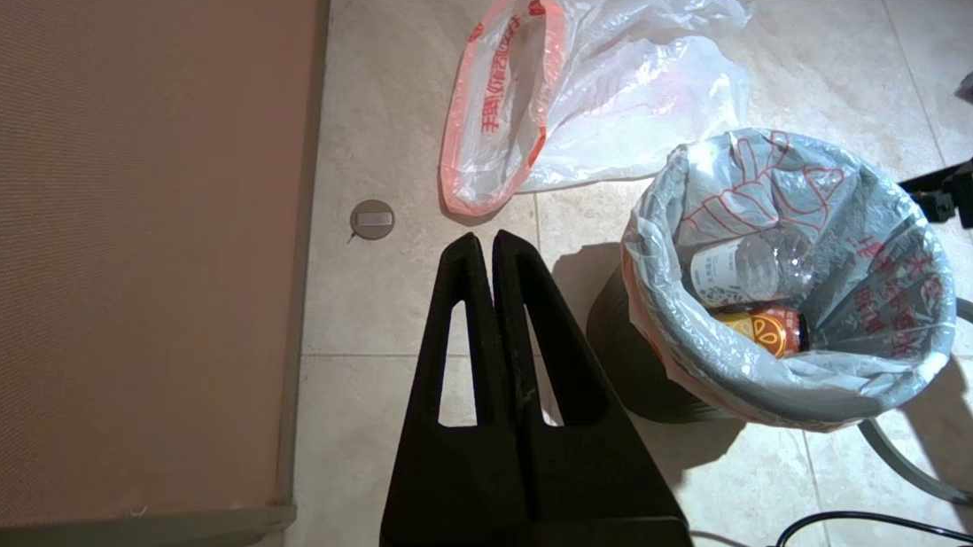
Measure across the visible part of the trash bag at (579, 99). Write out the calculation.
Real size ≈ 41.7 cm
Opposite edges: (454, 90), (744, 113)
Size in pixels = √((744 - 454)² + (113 - 90)²) = 291 px
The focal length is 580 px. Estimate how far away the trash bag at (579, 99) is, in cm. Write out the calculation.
Depth = focal length · real size / size in pixels = 580 · 41.7 / 291 = 83.1 cm
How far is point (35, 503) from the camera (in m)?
0.26
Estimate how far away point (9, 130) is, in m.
0.24
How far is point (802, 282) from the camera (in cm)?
57.0
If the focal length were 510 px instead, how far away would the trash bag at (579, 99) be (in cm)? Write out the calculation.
Depth = focal length · real size / size in pixels = 510 · 41.7 / 291 = 73.1 cm
